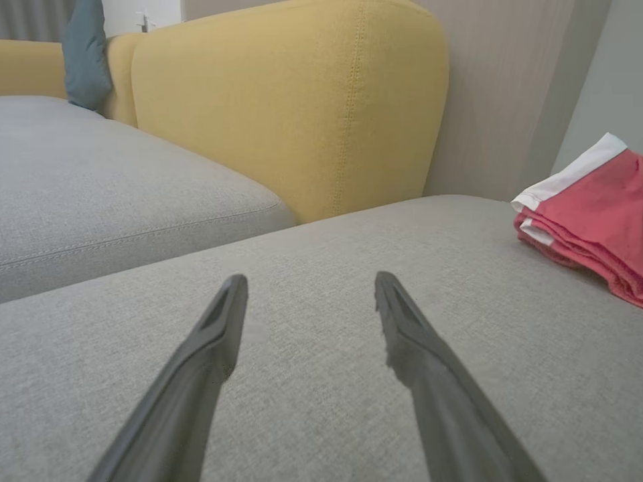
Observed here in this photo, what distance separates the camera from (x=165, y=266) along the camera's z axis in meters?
0.27

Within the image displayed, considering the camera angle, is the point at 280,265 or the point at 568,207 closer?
the point at 280,265

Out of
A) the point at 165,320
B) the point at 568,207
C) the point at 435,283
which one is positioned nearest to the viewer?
the point at 165,320

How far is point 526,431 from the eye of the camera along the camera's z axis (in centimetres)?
14.9

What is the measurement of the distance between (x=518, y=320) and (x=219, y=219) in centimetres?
39.8

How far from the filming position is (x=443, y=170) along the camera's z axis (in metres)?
0.74

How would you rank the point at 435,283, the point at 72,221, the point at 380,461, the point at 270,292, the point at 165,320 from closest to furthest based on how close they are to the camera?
the point at 380,461, the point at 165,320, the point at 270,292, the point at 435,283, the point at 72,221

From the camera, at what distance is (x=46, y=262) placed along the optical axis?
13.56 inches

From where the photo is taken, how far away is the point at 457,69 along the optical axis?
0.68 meters

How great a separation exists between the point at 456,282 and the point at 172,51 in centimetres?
104.0

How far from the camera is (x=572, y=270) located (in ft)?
1.04

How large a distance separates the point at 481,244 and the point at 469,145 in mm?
427

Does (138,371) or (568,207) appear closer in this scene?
(138,371)

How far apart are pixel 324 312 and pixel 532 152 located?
0.63 meters

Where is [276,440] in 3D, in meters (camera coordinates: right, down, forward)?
(-0.019, 0.084, 0.132)

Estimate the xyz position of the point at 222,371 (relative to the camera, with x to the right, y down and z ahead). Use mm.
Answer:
(-25, 32, 79)

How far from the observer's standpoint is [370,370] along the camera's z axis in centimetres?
17.3

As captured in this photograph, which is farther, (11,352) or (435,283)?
(435,283)

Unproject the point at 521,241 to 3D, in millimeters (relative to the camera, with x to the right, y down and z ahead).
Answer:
(223, 1, 370)

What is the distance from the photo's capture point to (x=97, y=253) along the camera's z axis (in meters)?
0.38

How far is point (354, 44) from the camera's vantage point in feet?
1.67

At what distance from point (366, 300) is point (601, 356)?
0.15 m

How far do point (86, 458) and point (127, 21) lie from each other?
2.58 meters
